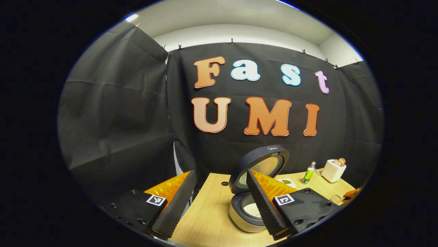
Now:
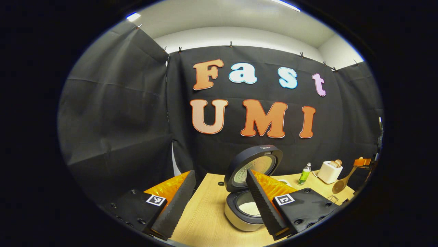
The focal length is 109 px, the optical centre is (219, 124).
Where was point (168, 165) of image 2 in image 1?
[171, 165]
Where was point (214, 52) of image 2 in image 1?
[214, 49]
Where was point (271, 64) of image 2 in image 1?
[273, 61]
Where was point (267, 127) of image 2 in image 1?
[271, 125]
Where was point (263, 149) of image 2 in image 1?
[270, 150]
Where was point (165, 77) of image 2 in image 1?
[165, 75]
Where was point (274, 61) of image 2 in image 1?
[276, 58]
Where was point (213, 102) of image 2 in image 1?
[215, 100]
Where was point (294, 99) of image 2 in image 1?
[298, 97]
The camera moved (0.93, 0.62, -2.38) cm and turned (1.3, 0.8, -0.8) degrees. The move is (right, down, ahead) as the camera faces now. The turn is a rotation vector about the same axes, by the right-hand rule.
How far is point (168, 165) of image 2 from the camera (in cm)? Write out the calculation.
Same point in image 1: (171, 165)
Lens distortion: too large to triangulate
Estimated depth ≈ 87.6 cm
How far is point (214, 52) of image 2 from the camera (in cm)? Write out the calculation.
Same point in image 1: (214, 49)
Lens distortion: too large to triangulate
Estimated depth ≈ 81.4 cm
